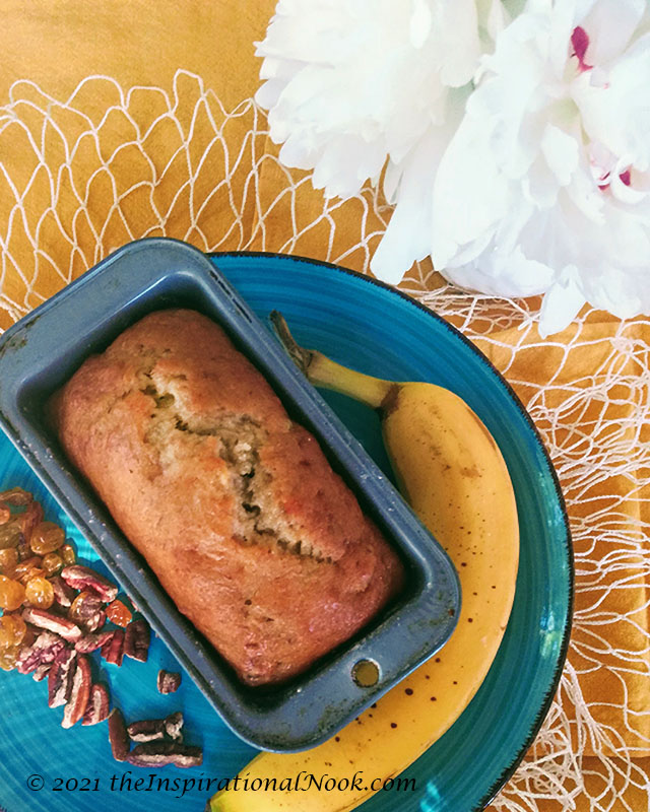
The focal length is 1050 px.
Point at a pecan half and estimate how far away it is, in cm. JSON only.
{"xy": [78, 692], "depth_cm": 37.6}
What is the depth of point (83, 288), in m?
0.330
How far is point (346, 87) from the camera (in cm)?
27.2
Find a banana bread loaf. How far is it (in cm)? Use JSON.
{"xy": [225, 495], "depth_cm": 32.3}
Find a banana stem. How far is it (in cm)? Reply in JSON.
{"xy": [333, 370], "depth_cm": 36.9}
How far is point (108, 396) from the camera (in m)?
0.334
